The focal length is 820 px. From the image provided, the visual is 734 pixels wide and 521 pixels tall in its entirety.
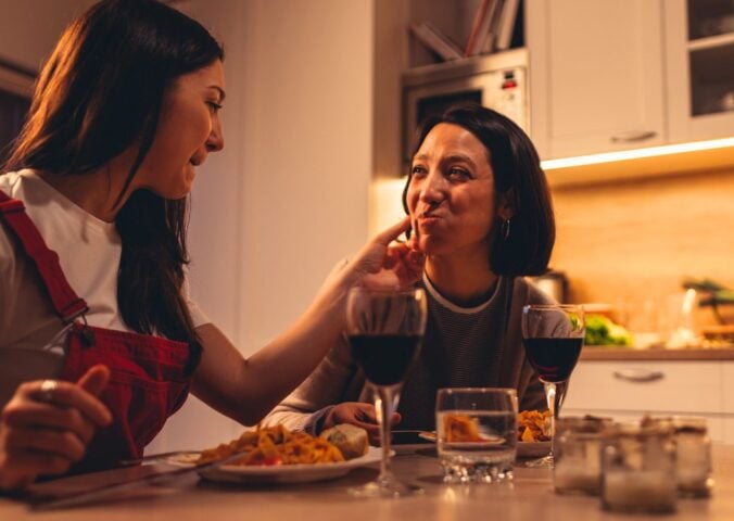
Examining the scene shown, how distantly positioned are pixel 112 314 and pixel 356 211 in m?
1.90

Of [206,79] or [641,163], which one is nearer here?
[206,79]

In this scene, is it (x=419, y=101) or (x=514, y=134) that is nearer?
(x=514, y=134)

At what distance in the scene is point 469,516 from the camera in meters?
0.64

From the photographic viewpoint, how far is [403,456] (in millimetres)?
1052

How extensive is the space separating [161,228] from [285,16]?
6.97 feet

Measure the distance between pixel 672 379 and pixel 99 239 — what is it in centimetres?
185

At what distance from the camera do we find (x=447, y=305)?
66.6 inches

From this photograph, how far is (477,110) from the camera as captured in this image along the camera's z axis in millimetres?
1852

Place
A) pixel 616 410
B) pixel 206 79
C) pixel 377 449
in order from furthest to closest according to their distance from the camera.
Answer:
pixel 616 410, pixel 206 79, pixel 377 449

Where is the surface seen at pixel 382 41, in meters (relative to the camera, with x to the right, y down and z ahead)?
(0.06, -0.84, 3.12)

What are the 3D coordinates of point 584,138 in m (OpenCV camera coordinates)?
(0.75, -0.42, 2.82)

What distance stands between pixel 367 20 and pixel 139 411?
2.30 m

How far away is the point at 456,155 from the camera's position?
1.75m

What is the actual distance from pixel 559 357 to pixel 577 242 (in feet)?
7.34

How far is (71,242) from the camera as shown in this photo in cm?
117

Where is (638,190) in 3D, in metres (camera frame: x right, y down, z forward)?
(1.02, -0.26, 3.06)

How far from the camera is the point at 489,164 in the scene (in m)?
1.78

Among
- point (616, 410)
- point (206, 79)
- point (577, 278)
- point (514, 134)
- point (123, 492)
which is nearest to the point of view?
point (123, 492)

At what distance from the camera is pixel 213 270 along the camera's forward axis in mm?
3273

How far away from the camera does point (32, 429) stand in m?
0.68

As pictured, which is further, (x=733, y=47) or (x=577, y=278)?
(x=577, y=278)

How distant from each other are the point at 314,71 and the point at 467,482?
2.58 metres
